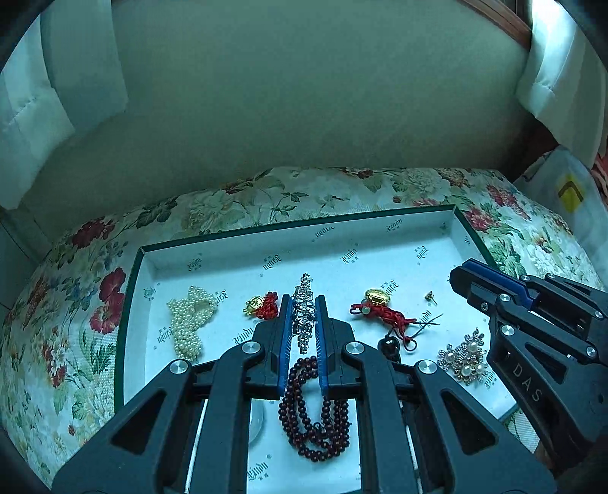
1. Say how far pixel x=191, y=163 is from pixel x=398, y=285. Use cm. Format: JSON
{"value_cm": 35.1}
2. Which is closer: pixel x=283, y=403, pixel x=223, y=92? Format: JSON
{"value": "pixel x=283, y=403"}
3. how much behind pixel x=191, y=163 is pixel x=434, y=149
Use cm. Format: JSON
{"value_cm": 7.9}
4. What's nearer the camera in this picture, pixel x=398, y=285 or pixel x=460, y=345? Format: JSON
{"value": "pixel x=460, y=345"}
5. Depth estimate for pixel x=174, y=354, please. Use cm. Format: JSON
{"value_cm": 15.7}
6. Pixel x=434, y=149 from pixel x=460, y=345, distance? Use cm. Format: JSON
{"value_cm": 42.7}
